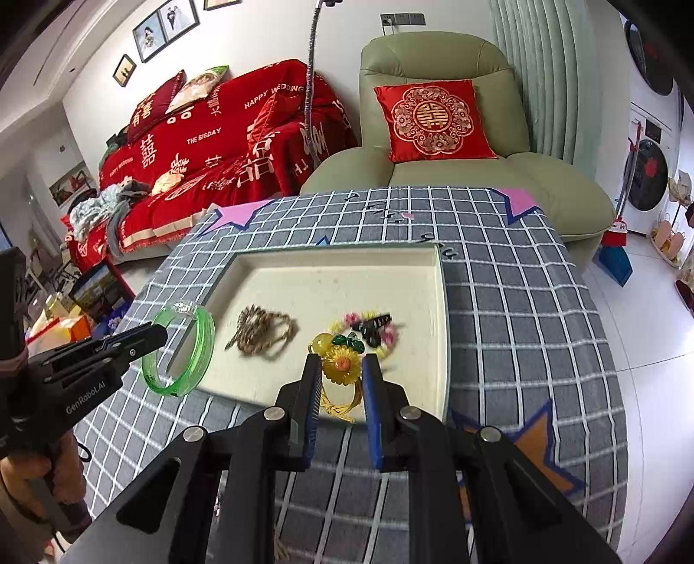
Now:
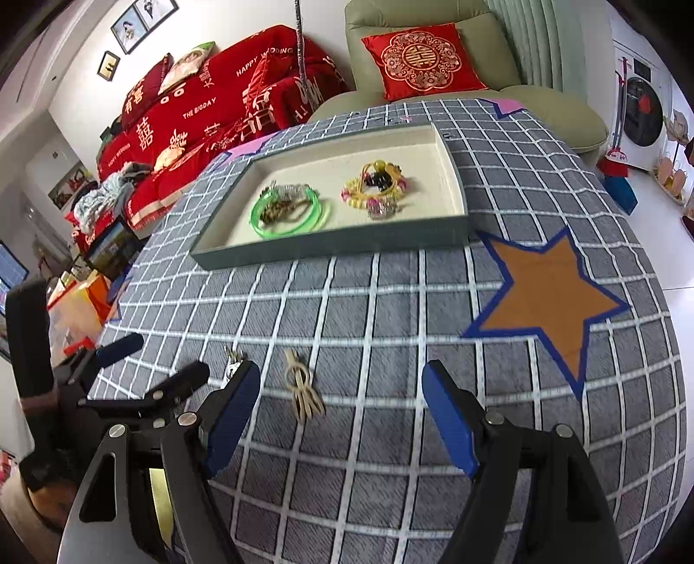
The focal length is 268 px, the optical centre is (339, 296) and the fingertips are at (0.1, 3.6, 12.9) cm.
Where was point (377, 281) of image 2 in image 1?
[344, 460]
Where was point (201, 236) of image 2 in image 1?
[176, 354]
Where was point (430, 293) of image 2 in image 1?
[392, 482]
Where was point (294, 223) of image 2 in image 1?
[271, 362]
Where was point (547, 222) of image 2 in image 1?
[531, 396]
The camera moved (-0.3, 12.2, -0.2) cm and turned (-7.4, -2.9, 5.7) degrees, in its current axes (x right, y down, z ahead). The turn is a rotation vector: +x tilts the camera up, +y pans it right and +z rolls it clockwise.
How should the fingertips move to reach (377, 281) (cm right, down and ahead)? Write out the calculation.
Same point in image 1: (344, 460)
Lens distortion: too large to triangulate
Estimated depth ≈ 21.2 cm
Right of the camera = (x - centre x) · depth / focal length = (377 - 339) · 21.2 / 268 = 3.0 cm
Down from the camera = (y - centre y) · depth / focal length = (281 - 296) · 21.2 / 268 = -1.2 cm
Offset = (right, down, depth) - fingertips = (3.0, -1.2, 21.2) - (0.1, 3.6, 12.9) = (2.9, -4.8, 8.3) cm
Would the fingertips close on that exact spot? no
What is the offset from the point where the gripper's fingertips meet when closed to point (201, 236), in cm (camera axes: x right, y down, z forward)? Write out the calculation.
Same point in image 1: (176, 354)
Lens distortion: too large to triangulate
Estimated depth ≈ 29.0 cm
Right of the camera ≈ -17.0 cm
Down from the camera ≈ -7.4 cm
Offset = (right, down, depth) - fingertips = (-17.0, -7.4, 29.0) - (0.1, 3.6, 12.9) = (-17.1, -11.0, 16.1) cm
Would the fingertips close on that exact spot? no
